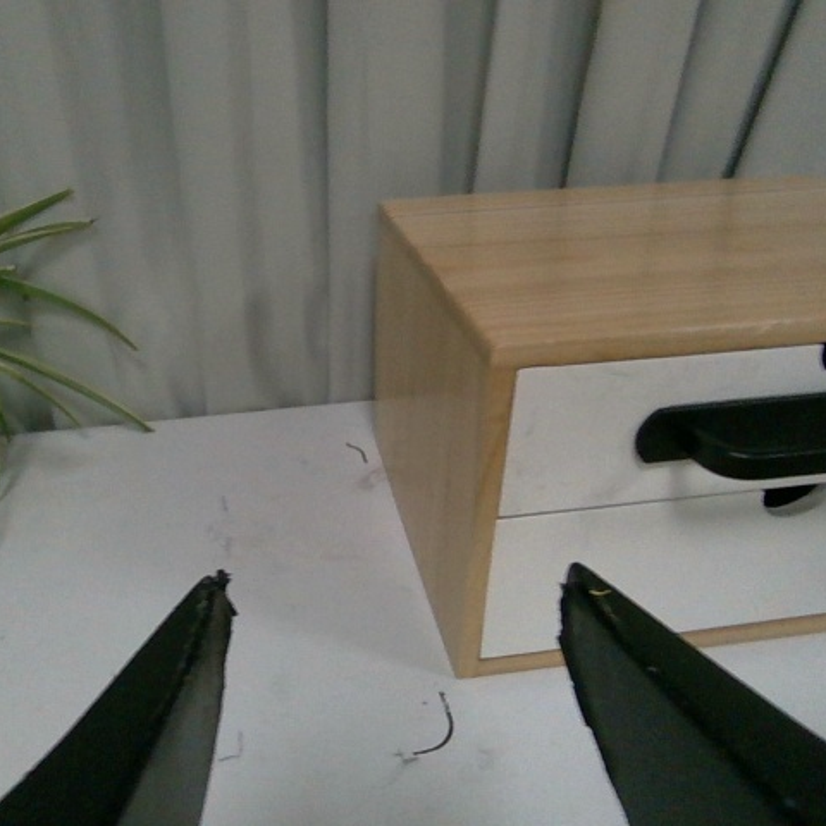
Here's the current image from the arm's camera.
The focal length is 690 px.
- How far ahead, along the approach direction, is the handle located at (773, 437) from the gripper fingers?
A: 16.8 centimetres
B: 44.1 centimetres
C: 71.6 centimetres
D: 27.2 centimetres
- A
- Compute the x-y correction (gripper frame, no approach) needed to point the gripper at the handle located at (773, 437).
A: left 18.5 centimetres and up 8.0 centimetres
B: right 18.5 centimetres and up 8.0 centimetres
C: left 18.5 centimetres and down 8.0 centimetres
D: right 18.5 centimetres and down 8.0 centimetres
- D
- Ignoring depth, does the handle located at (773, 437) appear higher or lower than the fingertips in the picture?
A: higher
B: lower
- A
